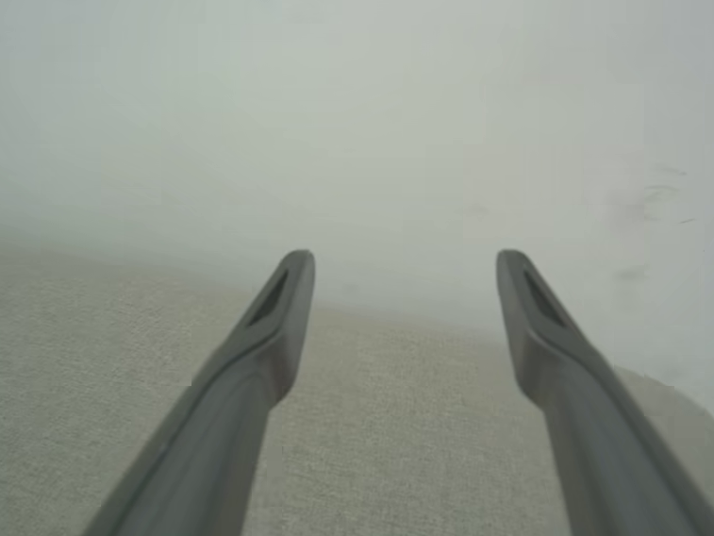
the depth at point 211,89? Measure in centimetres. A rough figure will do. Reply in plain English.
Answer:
From where the picture was taken, point 211,89 is about 57 centimetres away.
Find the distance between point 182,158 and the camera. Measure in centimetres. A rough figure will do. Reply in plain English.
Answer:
The depth of point 182,158 is 62 centimetres.
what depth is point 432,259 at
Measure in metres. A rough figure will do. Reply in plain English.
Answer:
The range from the camera to point 432,259 is 0.61 metres.
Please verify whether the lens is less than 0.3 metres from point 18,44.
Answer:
No
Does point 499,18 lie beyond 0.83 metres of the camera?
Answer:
No
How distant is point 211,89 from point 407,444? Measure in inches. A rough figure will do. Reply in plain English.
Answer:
Point 407,444 and point 211,89 are 18 inches apart.
